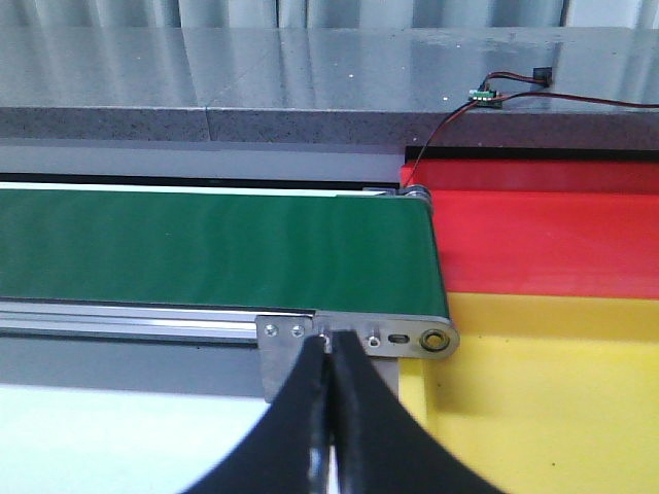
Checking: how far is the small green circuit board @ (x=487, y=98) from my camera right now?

0.533 meters

